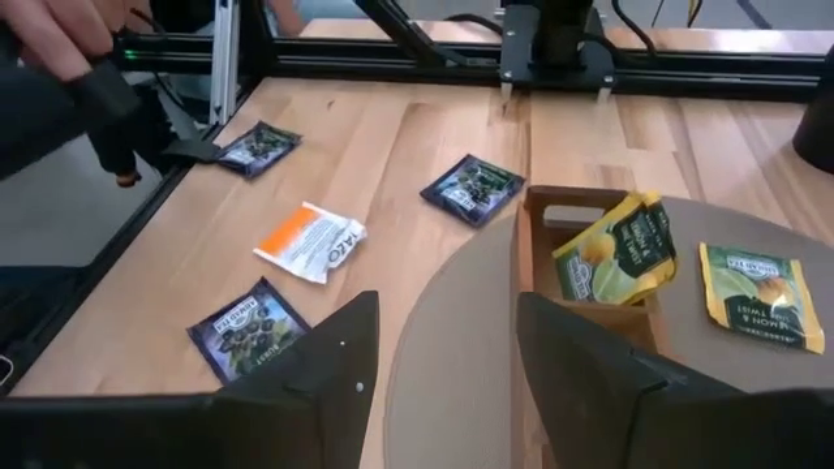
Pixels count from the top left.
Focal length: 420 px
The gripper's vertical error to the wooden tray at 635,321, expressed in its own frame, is 3.1 in down.
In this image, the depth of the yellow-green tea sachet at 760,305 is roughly 11.2 in.
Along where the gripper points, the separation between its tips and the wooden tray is 4.7 in.
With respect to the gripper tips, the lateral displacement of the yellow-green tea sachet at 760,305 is 8.9 in right.
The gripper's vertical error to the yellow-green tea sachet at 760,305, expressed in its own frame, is 3.5 in down.
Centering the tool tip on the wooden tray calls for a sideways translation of 4.7 in right.
